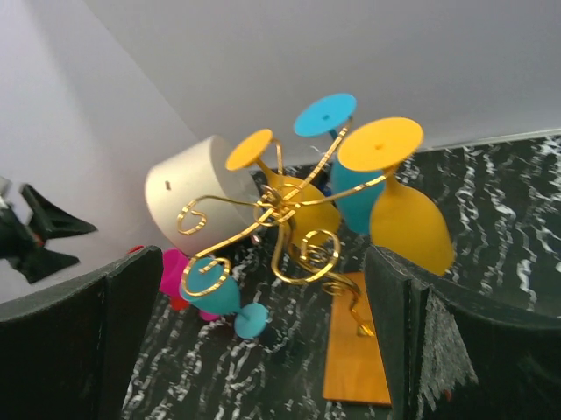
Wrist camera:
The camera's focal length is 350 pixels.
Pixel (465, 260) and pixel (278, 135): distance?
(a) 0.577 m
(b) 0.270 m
a

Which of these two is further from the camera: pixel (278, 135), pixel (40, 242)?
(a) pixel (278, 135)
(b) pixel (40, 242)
a

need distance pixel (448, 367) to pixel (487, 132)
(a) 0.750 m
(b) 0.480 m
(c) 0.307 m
a

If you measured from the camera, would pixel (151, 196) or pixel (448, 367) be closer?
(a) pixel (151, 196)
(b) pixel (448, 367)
b

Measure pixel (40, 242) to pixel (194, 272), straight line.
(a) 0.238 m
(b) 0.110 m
a

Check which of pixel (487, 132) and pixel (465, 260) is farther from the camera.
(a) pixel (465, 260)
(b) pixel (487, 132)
b

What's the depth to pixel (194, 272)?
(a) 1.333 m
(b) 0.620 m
b

